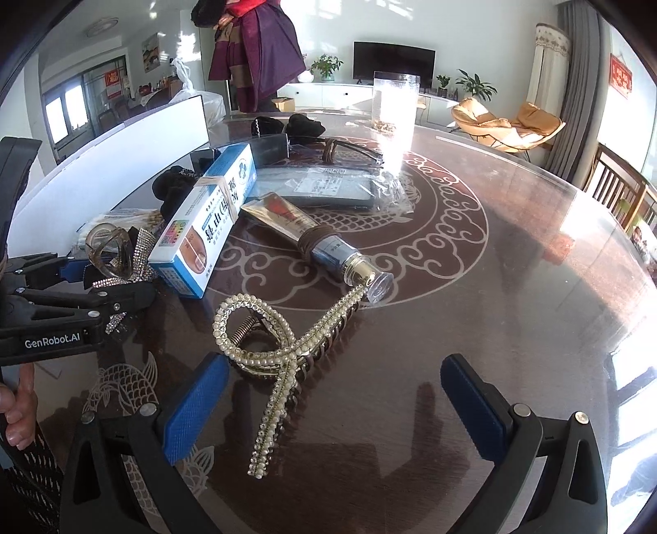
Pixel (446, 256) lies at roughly nineteen centimetres from the camera.
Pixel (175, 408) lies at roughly seven centimetres from the camera.
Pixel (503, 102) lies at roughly one hundred fifty-two centimetres from the camera.
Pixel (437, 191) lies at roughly twenty-five centimetres from the camera.
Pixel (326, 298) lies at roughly sixteen centimetres from the camera.
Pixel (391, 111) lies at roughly thirty-eight centimetres from the camera.
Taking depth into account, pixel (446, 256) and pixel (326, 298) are ten centimetres apart.
